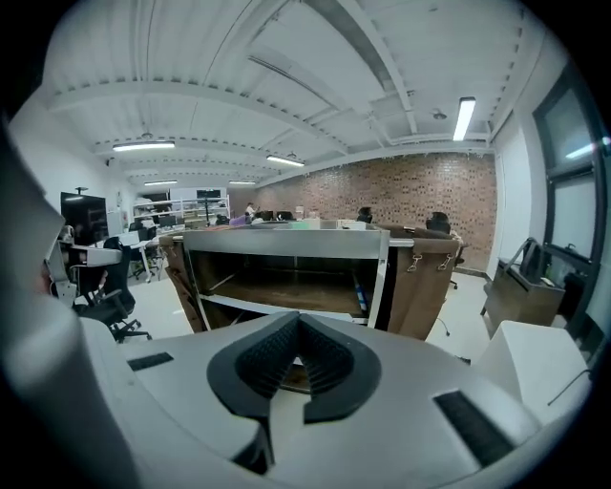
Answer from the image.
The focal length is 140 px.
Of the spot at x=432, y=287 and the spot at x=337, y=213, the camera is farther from the spot at x=337, y=213.
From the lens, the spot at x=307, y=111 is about 198 cm away.
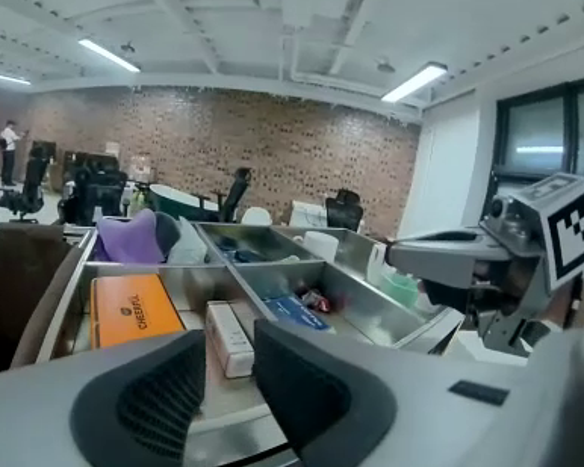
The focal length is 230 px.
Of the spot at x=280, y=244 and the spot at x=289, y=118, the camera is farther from the spot at x=289, y=118.
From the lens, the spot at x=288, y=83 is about 317 cm away.
